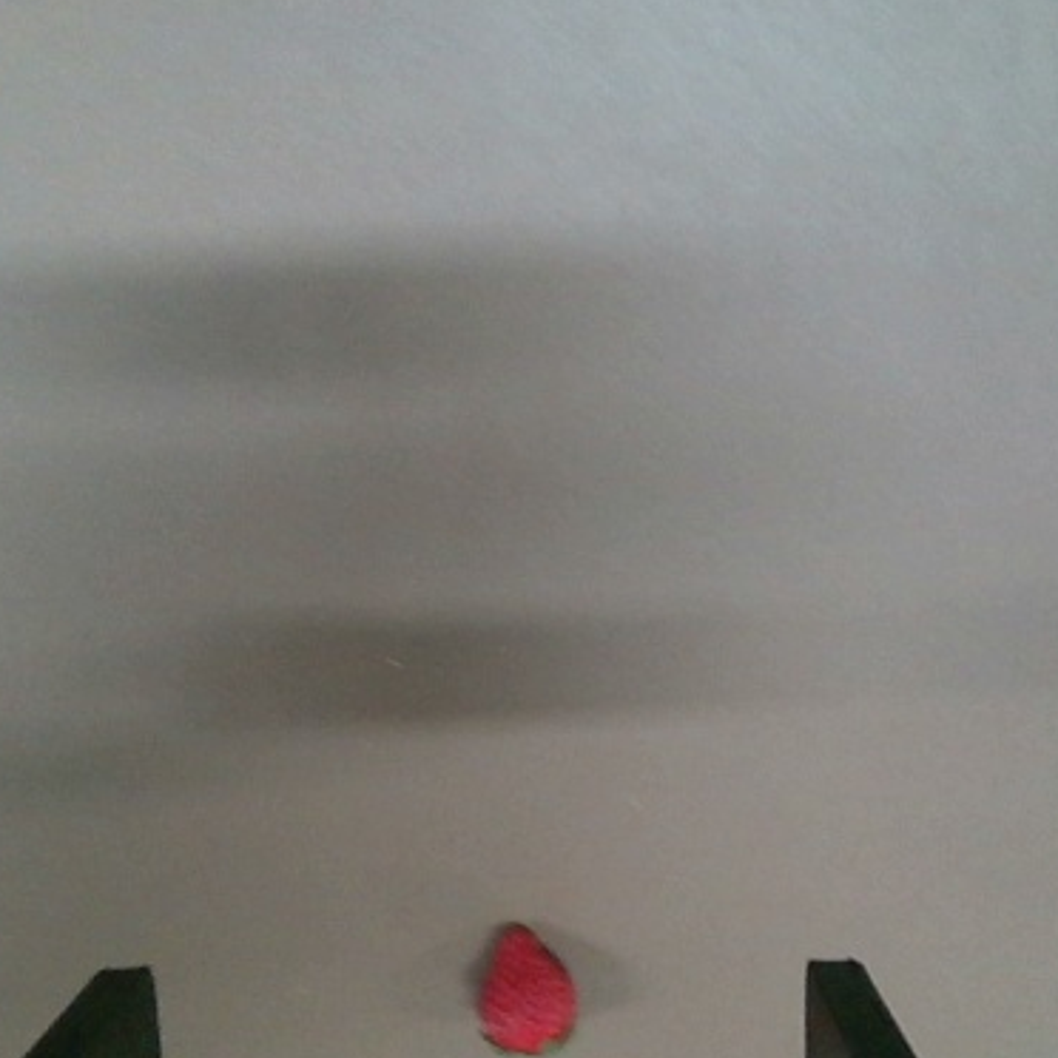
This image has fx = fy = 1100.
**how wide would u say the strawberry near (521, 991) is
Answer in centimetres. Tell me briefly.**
My estimate is 3.3 centimeters.

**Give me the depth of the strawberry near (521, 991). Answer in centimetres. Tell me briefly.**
It's roughly 33.6 centimeters from the lens.

